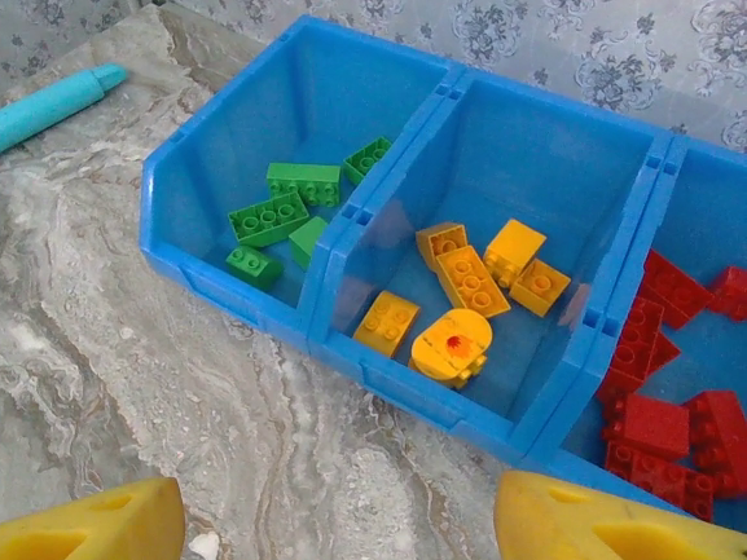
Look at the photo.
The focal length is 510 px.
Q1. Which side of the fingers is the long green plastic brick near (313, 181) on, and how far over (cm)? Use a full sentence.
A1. I need to move sideways to line up with the long green plastic brick near (313, 181), and the move is 1.7 cm to the left.

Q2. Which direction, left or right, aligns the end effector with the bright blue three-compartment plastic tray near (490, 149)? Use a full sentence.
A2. The bright blue three-compartment plastic tray near (490, 149) is positioned to the gripper's right.

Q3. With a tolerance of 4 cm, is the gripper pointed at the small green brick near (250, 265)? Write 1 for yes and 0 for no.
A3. 0

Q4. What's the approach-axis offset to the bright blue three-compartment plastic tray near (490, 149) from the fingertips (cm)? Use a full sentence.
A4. For the fingertips to be even with the bright blue three-compartment plastic tray near (490, 149), the arm must advance 35.3 cm.

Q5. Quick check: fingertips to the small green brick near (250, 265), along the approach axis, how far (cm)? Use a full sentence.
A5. Depth-wise, along the approach, the small green brick near (250, 265) lies in front of the fingers by 30.3 cm.

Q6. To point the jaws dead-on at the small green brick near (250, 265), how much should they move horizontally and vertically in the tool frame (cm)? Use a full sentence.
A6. The alignment correction needed for the small green brick near (250, 265) in the gripper frame is 6.5 cm to the left and 6.7 cm down.

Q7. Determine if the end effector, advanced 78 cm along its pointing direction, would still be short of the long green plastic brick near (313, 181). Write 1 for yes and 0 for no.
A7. 0

